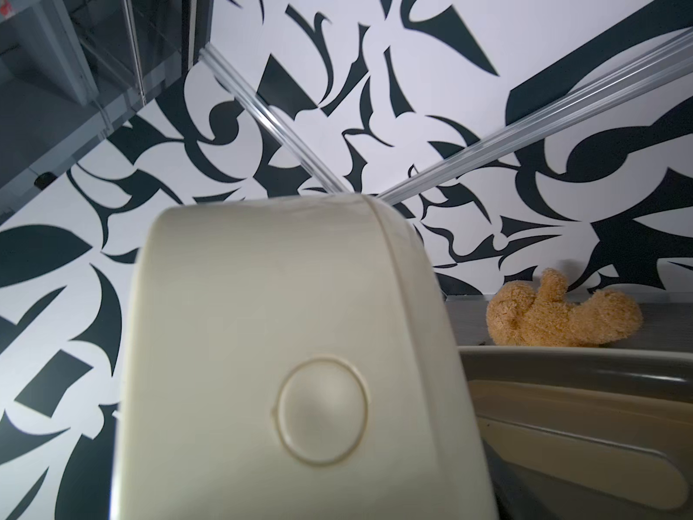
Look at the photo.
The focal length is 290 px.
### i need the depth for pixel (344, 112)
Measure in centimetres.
About 63.3 cm from the camera.

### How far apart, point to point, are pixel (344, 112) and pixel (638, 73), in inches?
About 18.2 in.

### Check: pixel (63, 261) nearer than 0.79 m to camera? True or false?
true

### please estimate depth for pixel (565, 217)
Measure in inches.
21.9 in.

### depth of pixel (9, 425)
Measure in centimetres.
Roughly 48.1 cm.

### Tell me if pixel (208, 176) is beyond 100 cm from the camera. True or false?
false

